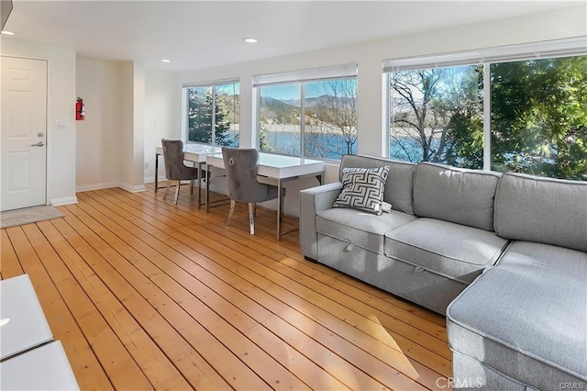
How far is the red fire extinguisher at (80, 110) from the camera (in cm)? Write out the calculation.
Edges: (80, 97), (80, 120)
Physical size: about 36.7 cm
Size in pixels = 120 - 97 = 23 px
Focal length: about 340 px
Distance = focal length * physical size / size in pixels = 340 * 36.7 / 23 = 542.5 cm
